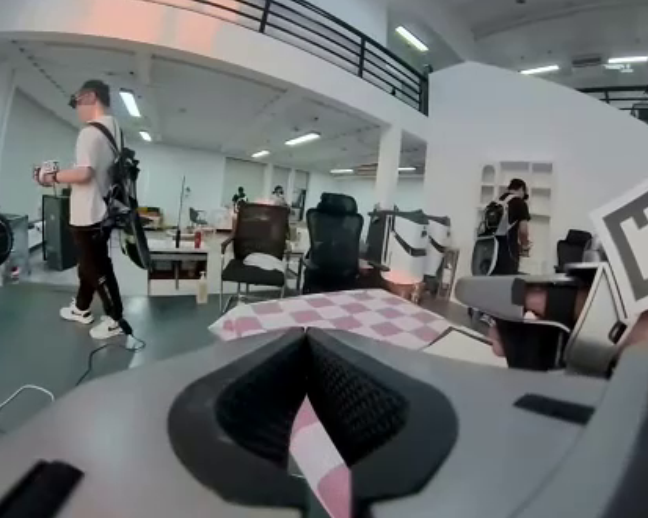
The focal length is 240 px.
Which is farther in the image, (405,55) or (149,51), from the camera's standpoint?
(405,55)

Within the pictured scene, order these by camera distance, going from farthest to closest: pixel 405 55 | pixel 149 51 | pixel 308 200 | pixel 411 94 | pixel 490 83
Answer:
pixel 308 200 > pixel 405 55 > pixel 411 94 > pixel 490 83 > pixel 149 51

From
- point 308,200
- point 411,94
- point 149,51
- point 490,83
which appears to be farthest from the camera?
point 308,200

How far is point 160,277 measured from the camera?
2167 millimetres

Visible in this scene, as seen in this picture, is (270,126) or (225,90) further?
(270,126)

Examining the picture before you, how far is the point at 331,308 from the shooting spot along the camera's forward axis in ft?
2.46

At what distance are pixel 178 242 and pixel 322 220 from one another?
1.39 m

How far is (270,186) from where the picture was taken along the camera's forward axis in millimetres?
6213

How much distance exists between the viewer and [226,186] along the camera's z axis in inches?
233.56

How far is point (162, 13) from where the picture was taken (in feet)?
3.86

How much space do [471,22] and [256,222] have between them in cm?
703.9

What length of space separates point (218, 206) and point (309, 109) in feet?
13.80

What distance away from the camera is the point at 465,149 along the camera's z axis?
3.07 metres

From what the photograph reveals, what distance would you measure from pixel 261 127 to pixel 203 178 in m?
2.67

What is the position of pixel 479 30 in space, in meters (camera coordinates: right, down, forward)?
(4.191, -5.503, 3.780)

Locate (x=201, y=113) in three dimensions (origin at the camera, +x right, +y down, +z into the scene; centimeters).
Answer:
(-225.6, -261.8, 349.7)

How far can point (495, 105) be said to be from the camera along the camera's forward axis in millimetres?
2608

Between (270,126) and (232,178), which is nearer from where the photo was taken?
(270,126)

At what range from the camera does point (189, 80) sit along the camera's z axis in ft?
7.78

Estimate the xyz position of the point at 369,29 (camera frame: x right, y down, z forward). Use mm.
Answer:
(833, -3620, 2716)

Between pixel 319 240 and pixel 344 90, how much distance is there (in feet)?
6.75

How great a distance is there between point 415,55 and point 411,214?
5374 mm

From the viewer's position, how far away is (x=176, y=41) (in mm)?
1372
